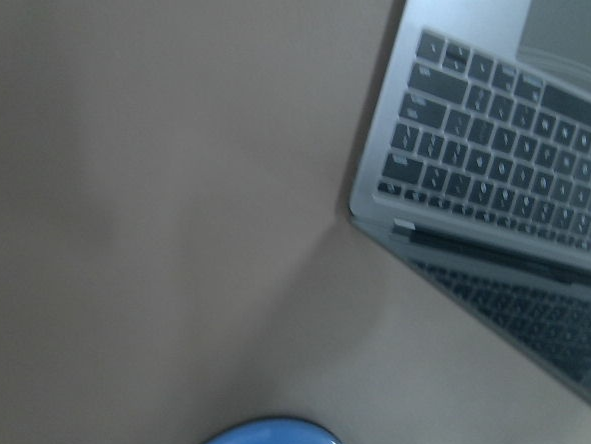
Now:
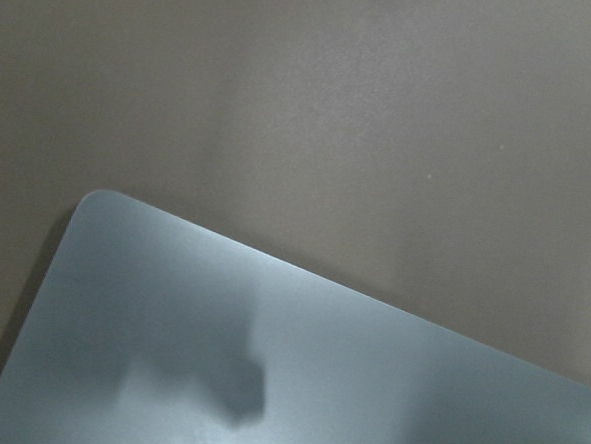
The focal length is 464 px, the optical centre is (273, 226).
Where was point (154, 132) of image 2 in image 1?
out of view
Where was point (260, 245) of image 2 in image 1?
out of view
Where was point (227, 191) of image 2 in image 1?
out of view
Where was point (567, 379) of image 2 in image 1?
out of view
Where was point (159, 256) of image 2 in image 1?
out of view
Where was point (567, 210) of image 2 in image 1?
out of view
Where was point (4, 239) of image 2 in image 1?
out of view
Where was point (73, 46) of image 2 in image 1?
out of view
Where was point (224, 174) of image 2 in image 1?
out of view
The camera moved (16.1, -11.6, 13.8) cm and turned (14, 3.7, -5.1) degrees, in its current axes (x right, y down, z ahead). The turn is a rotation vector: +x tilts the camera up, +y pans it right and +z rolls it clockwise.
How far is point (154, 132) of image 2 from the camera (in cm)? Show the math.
Same point in image 1: out of view, so can't triangulate
Estimated depth: about 18.5 cm
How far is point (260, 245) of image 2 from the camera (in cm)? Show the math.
Same point in image 1: out of view, so can't triangulate
Estimated depth: about 19.9 cm
